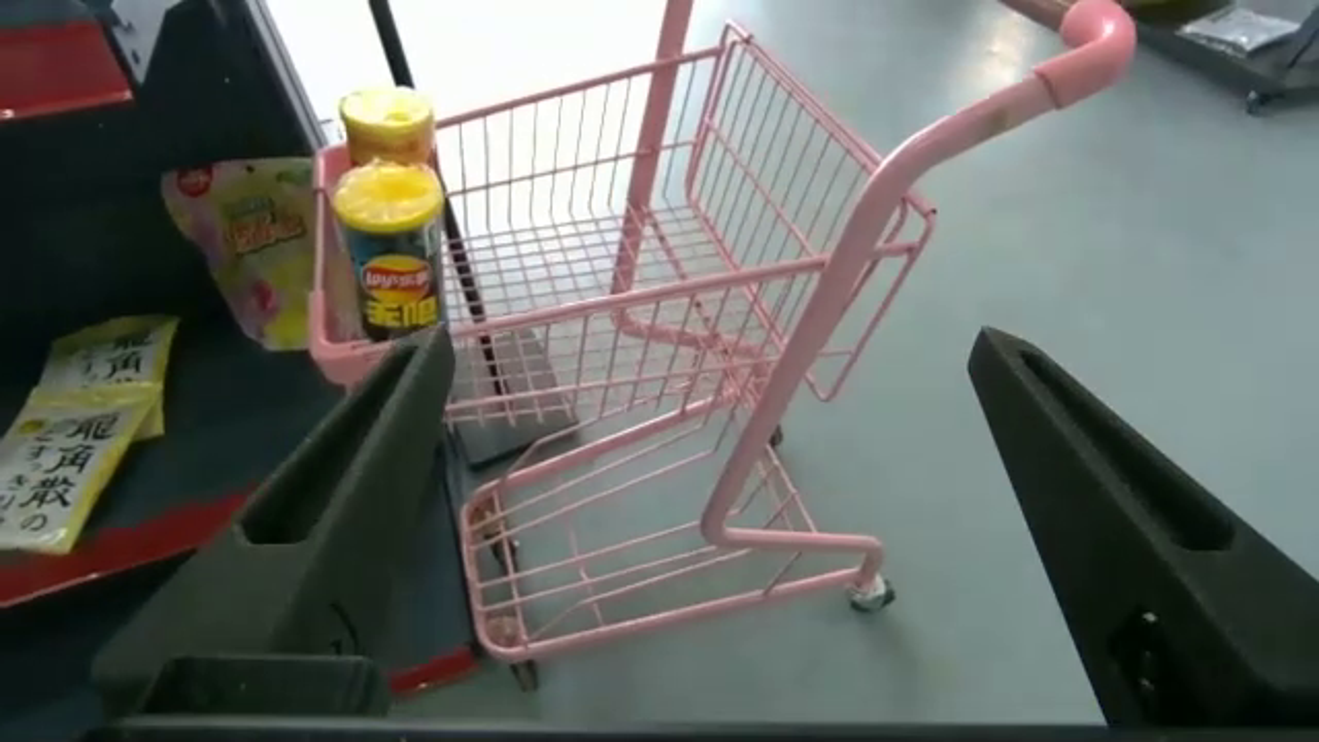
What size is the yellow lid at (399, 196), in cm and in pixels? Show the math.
True size: about 6.5 cm
Edge pixels: (334, 196), (442, 196)
Apparent size = 442 - 334 = 108 px
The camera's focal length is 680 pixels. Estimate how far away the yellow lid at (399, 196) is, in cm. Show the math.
Distance = focal length * true size / apparent size = 680 * 6.5 / 108 = 40.9 cm
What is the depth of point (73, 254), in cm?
72.2
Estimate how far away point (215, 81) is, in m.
0.660
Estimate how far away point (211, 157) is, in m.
0.704
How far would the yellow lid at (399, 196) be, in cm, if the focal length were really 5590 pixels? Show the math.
Distance = focal length * true size / apparent size = 5590 * 6.5 / 108 = 336.4 cm
